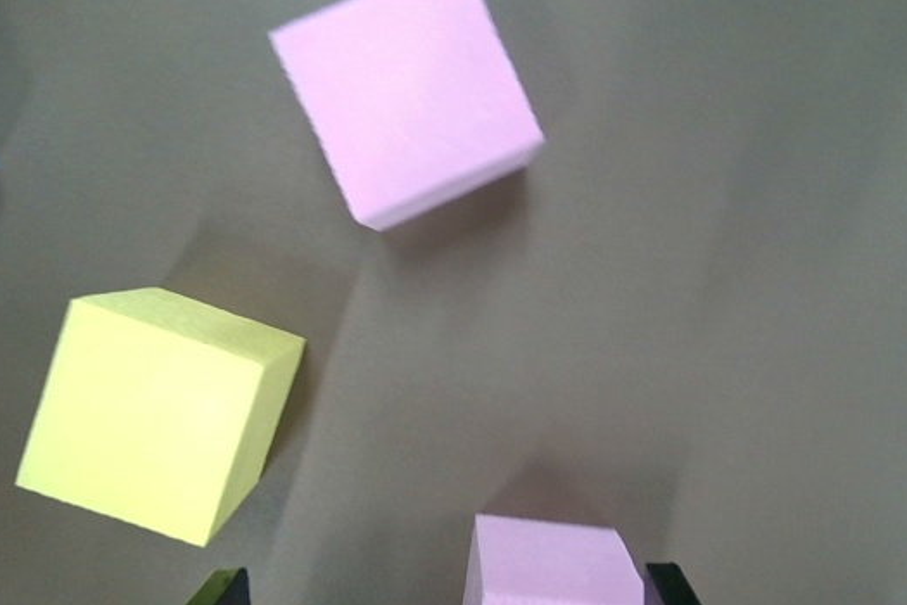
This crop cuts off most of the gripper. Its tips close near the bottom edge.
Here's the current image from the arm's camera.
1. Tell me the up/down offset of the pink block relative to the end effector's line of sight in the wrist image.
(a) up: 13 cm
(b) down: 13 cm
(a) up: 13 cm
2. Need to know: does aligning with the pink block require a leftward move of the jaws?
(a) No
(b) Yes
(b) Yes
